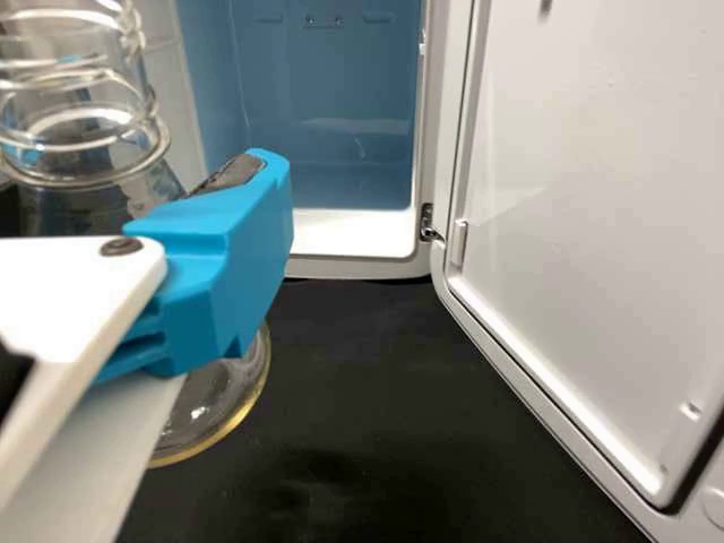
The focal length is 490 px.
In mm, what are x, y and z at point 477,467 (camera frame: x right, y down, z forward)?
(67, 109, 276)

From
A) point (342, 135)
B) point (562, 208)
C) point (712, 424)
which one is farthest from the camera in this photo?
point (342, 135)

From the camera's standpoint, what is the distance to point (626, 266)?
219 millimetres

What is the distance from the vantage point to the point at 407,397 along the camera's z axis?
1.053 feet

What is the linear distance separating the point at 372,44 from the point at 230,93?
0.526ft

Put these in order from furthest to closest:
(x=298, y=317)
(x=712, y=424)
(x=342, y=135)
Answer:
(x=342, y=135) → (x=298, y=317) → (x=712, y=424)

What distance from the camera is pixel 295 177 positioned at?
569 mm

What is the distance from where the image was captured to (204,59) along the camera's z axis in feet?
1.526

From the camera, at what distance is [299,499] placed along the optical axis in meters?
0.265

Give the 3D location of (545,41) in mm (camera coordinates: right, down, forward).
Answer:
(92, -113, 243)

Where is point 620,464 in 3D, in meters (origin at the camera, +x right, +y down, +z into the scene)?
(0.123, 0.090, 0.233)

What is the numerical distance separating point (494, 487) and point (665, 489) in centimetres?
8.3

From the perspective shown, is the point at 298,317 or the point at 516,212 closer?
the point at 516,212

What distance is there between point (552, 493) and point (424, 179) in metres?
0.228

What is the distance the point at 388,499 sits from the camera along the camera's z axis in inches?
10.34

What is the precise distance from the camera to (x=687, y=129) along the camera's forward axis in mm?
182

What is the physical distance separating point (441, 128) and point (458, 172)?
4.1 cm

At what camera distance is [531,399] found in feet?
0.987

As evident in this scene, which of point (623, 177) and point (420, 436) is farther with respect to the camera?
point (420, 436)

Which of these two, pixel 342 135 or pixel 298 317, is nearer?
pixel 298 317

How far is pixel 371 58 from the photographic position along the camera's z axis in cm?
52.5

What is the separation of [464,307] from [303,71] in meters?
0.332

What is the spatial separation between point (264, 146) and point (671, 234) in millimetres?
479
